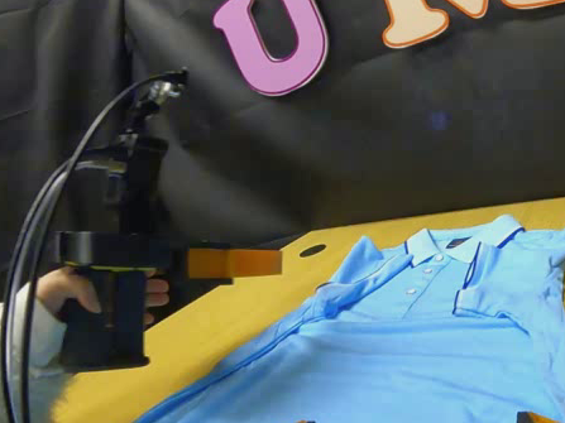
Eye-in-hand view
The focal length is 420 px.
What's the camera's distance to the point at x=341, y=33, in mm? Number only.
663

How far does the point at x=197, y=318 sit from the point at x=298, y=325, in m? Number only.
0.245

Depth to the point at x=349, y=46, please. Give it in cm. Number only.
66.4

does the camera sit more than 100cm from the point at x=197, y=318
No

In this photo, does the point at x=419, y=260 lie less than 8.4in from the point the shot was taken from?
No

